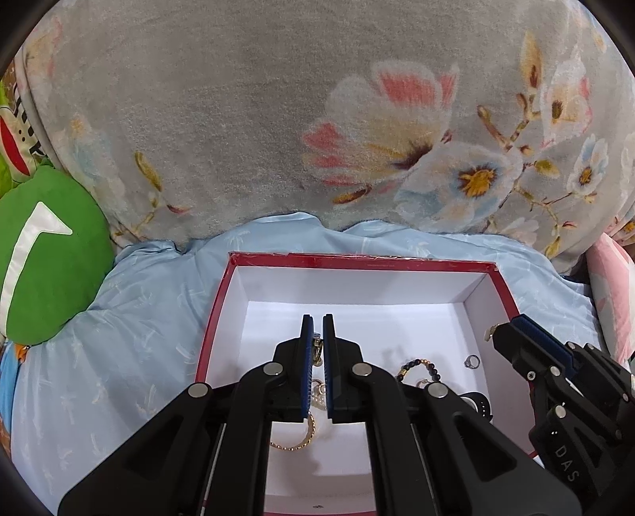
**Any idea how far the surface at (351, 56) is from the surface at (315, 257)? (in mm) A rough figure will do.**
About 212 mm.

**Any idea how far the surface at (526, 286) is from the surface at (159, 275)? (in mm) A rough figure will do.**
About 637 mm.

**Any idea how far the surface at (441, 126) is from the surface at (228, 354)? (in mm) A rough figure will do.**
About 357 mm.

